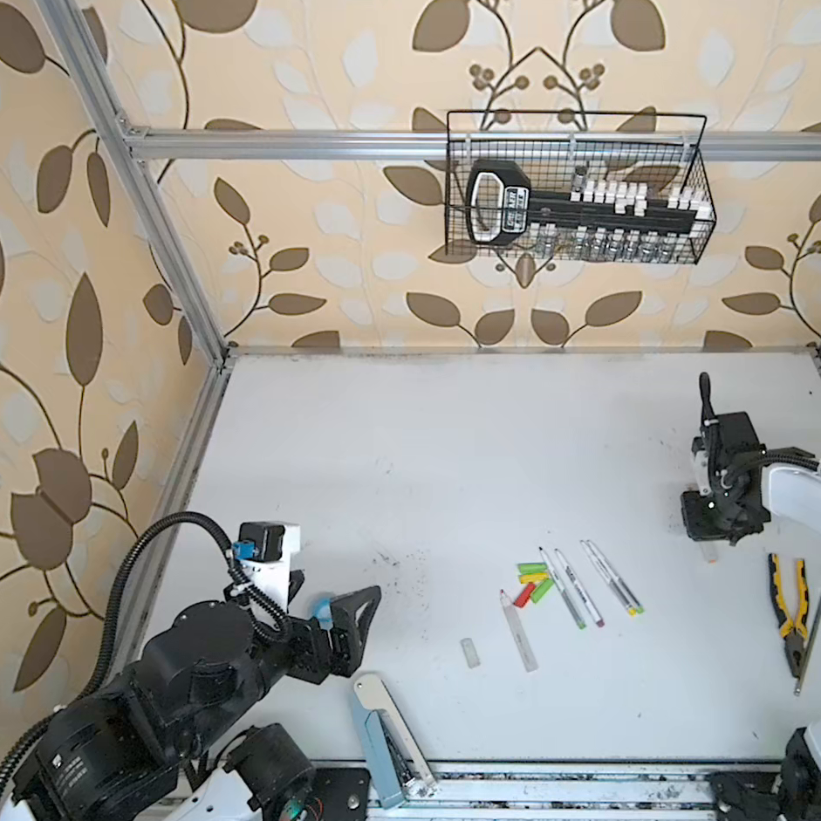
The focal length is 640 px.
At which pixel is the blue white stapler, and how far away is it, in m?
(400, 772), 0.755 m
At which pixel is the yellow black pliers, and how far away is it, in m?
(797, 630), 0.867 m
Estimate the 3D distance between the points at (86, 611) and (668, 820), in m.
0.806
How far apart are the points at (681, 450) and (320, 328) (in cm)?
70.5
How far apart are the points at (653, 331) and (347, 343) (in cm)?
59.9
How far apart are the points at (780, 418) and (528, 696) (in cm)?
65.5
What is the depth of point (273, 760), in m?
0.663
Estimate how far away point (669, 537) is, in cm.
98.5
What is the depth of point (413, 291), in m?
1.194
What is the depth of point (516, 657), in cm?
86.7
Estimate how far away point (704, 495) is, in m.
0.872
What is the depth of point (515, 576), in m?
0.941
